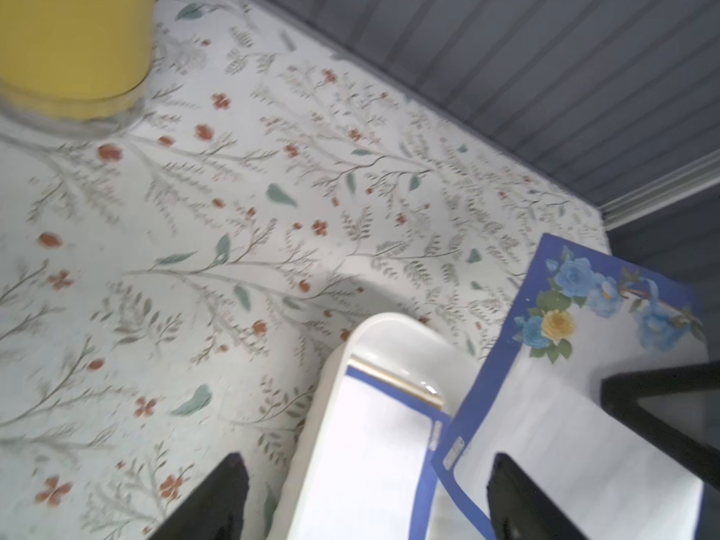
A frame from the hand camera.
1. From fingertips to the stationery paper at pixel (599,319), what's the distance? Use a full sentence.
From the fingertips, the distance to the stationery paper at pixel (599,319) comes to 5.7 inches.
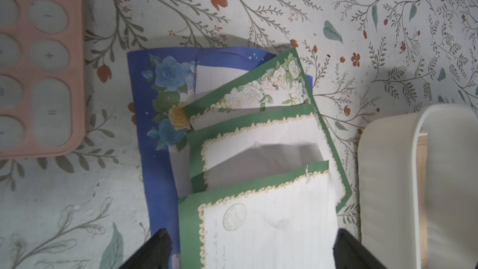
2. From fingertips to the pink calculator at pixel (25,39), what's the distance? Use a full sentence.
From the fingertips, the distance to the pink calculator at pixel (25,39) comes to 6.0 inches.
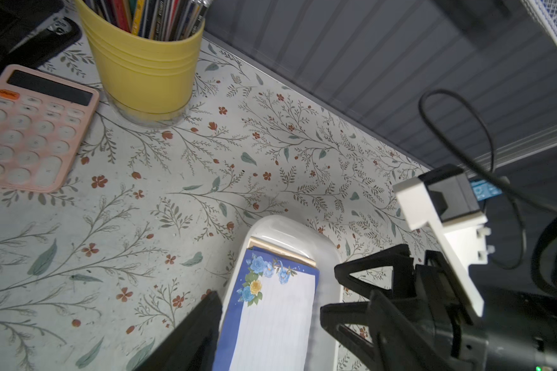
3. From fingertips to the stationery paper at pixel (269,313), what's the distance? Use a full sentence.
From the fingertips, the distance to the stationery paper at pixel (269,313) comes to 9.6 inches.
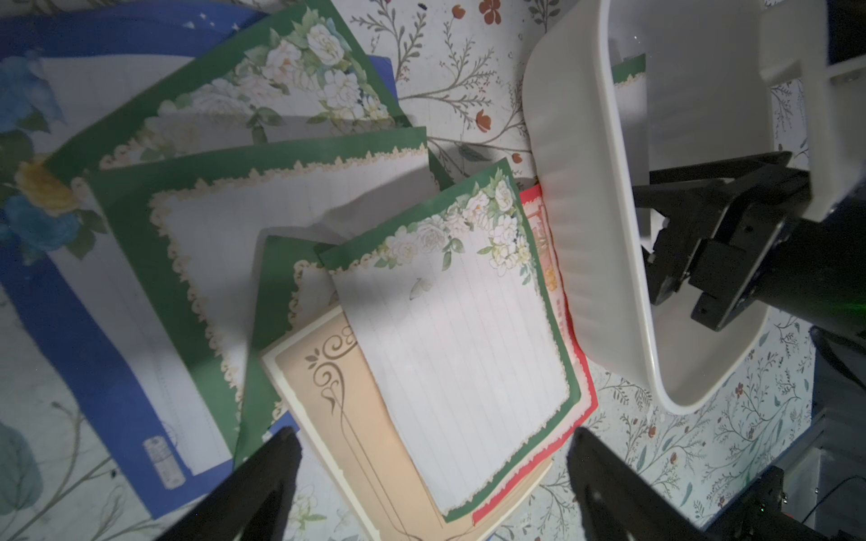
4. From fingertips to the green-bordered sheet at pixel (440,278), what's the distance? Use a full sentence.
From the fingertips, the distance to the green-bordered sheet at pixel (440,278) comes to 2.9 inches.
